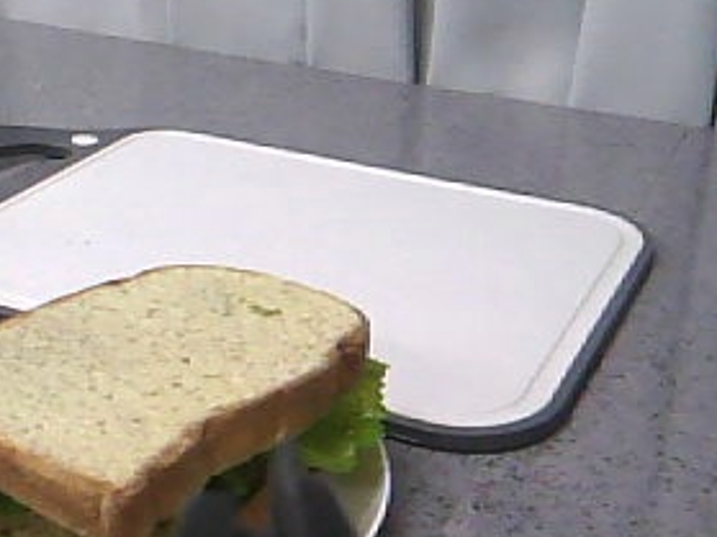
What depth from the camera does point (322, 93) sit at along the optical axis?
850 mm

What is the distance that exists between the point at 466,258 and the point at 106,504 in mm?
314

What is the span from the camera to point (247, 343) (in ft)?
1.305

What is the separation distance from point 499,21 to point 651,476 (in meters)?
0.458

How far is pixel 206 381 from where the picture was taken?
1.223ft

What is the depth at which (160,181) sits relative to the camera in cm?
67.7

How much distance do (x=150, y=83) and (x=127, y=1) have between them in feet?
0.406

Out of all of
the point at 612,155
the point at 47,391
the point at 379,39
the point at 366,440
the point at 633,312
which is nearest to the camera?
the point at 47,391

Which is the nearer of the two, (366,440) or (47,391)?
(47,391)

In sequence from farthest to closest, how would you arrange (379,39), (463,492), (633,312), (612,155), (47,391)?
(379,39)
(612,155)
(633,312)
(463,492)
(47,391)

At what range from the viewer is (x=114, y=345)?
396 millimetres

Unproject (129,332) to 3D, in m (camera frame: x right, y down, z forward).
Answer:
(-0.074, 0.021, 0.407)

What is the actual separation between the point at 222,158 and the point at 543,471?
320 millimetres

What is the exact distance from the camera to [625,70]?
0.829m

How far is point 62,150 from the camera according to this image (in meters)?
0.714

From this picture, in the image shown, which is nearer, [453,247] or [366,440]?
[366,440]

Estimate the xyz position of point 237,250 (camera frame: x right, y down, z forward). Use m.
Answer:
(-0.058, -0.009, 0.600)

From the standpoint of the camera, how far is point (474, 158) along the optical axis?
749 mm

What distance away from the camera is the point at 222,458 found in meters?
0.353

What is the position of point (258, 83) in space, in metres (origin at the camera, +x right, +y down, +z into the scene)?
(-0.069, -0.128, 0.868)

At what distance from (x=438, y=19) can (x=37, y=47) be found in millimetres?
300

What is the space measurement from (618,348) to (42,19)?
0.614m

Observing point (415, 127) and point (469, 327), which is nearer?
point (469, 327)
